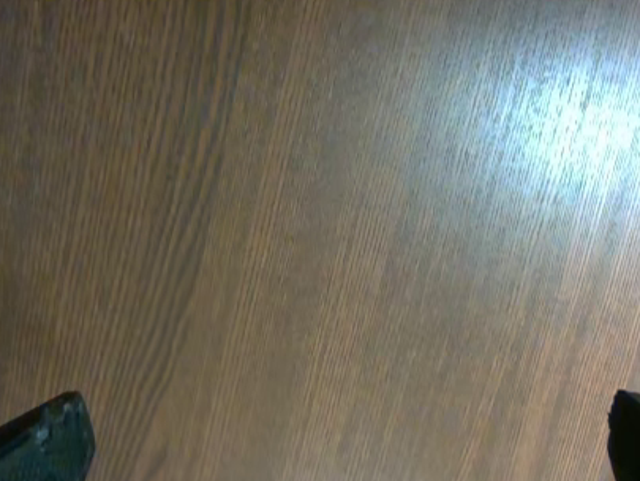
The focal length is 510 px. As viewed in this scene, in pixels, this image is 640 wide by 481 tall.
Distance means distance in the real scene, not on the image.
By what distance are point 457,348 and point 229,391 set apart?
0.449 ft

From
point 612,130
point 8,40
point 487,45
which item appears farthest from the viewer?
point 612,130

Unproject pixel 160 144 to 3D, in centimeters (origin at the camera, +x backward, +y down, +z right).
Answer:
(-26.2, -4.9, -8.1)

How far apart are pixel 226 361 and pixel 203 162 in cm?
11.0

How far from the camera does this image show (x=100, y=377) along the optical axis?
27.8 centimetres

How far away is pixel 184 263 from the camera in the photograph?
0.275m

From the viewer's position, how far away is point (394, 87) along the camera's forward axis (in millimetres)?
276

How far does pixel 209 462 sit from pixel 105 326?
99 millimetres

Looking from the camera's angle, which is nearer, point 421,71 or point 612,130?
point 421,71

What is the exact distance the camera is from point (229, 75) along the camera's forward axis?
262mm

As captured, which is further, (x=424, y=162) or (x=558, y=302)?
(x=558, y=302)

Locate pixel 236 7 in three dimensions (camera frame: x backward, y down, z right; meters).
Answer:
(-0.257, -0.117, -0.042)

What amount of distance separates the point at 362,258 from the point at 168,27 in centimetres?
15.6

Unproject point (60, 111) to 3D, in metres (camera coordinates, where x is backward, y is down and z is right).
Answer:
(-0.252, -0.063, -0.126)

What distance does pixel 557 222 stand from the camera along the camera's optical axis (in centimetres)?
30.6

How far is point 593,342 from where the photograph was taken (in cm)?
32.5

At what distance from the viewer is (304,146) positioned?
0.899 feet

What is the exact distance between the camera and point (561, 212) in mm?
306

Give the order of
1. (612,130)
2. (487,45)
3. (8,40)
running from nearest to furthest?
(8,40) < (487,45) < (612,130)

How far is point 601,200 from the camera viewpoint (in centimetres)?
30.8

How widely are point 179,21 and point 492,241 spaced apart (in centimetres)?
20.9

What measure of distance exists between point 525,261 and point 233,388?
0.617ft

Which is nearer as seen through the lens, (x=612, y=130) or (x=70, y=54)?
(x=70, y=54)
